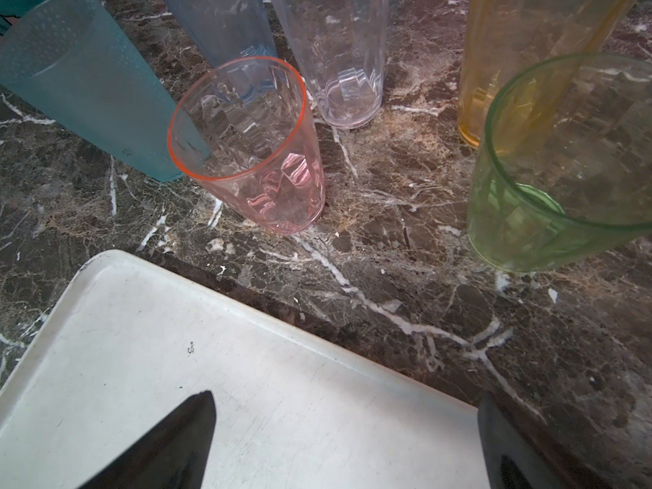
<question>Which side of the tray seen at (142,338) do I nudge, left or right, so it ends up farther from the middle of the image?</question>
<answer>right</answer>
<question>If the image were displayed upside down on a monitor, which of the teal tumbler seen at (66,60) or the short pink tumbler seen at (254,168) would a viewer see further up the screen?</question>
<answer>the short pink tumbler</answer>
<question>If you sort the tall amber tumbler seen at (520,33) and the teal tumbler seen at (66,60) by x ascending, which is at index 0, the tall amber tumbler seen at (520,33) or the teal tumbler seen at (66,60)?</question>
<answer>the teal tumbler</answer>
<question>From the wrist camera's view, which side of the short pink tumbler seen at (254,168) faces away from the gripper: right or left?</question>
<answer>left</answer>
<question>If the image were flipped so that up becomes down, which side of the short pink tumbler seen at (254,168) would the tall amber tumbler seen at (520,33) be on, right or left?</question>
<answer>right</answer>
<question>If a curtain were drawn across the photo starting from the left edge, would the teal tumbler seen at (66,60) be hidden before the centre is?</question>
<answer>yes</answer>
